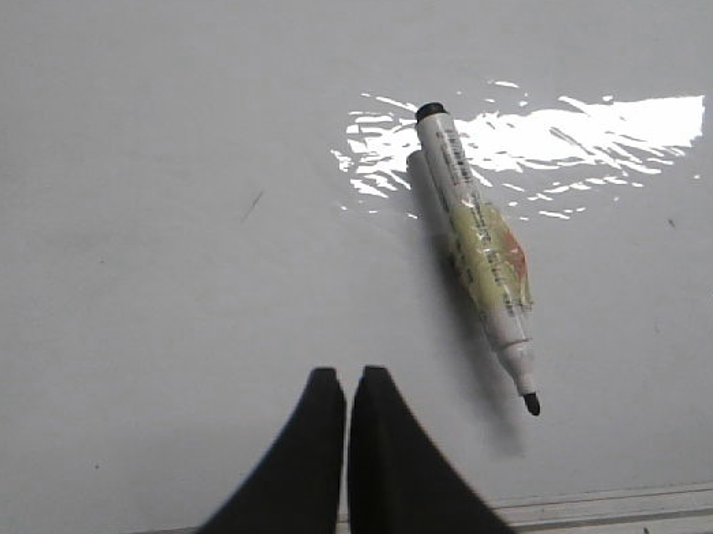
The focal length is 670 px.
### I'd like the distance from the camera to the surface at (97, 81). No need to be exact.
about 12 inches

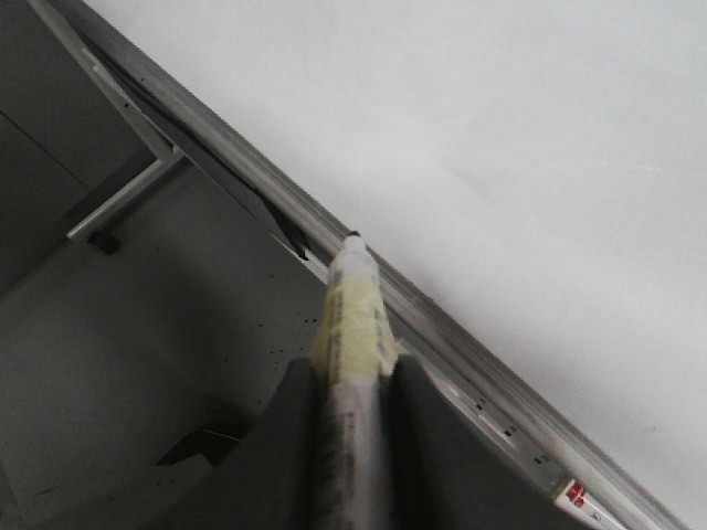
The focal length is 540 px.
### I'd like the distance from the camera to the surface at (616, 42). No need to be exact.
about 7 inches

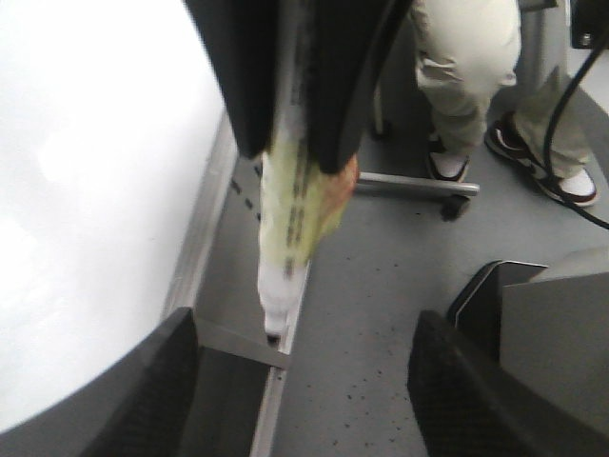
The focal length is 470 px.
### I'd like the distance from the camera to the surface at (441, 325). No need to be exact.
about 4 inches

